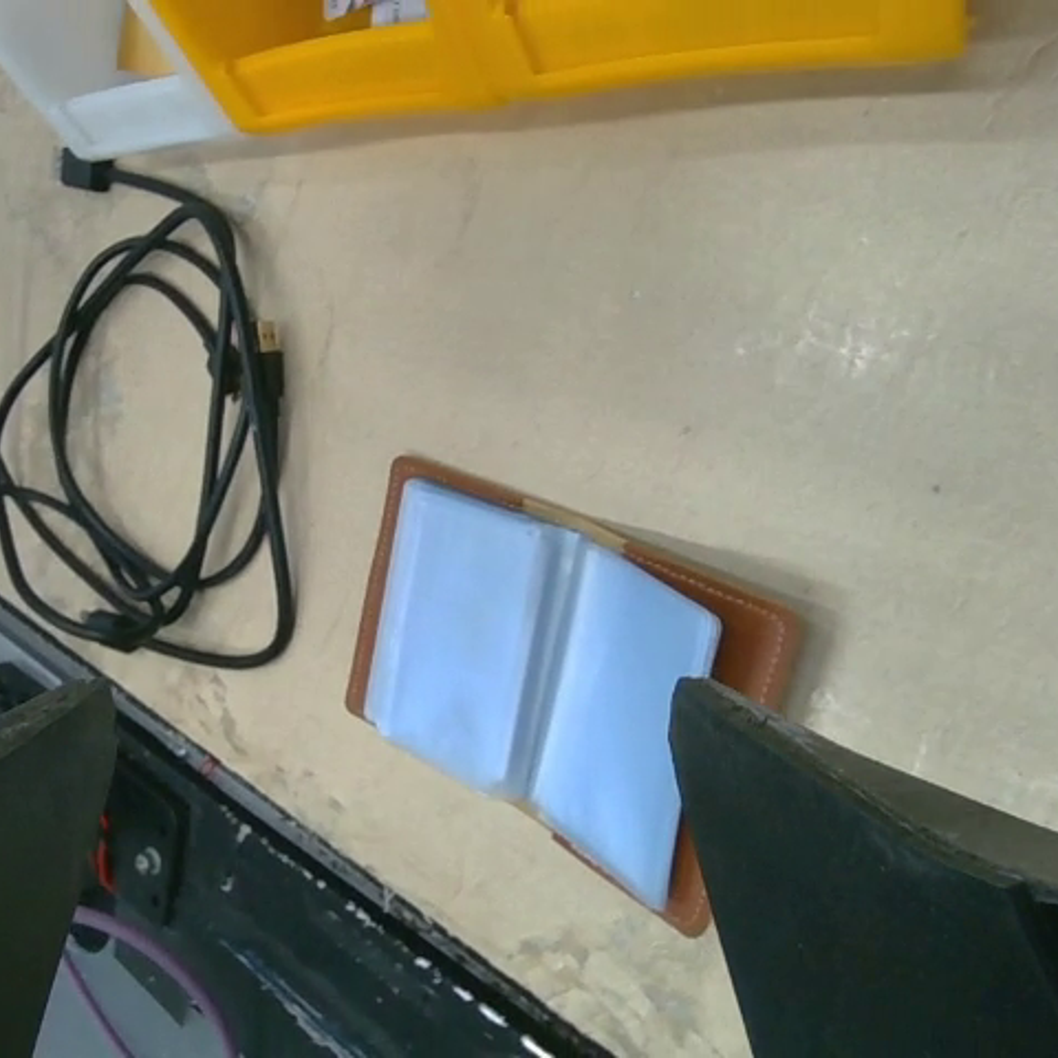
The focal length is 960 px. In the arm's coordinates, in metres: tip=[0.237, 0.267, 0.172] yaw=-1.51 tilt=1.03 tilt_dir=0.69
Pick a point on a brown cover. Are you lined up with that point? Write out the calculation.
Brown cover: pixel (761, 629)
Where the gripper would land, going straight down: (782, 623)
Offset right in the image ≈ -0.006 m
Offset up in the image ≈ -0.002 m
Image right, in the arm's axes = (cos(yaw), sin(yaw)) = (cos(-1.51), sin(-1.51)) = (0.061, -0.998)
Image up, in the arm's axes = (-sin(yaw), cos(yaw)) = (0.998, 0.061)
Move = offset right · image right + offset up · image up = -0.006 · (0.061, -0.998) + (-0.002) · (0.998, 0.061) = (-0.002, 0.006) m
Target = tip + move = (0.237, 0.267) + (-0.002, 0.006) = (0.235, 0.273) m
Length of the move = √((-0.002)² + 0.006²) = 0.006 m
Lined up (within 0.02 m)? 0.006 < 0.02, so yes
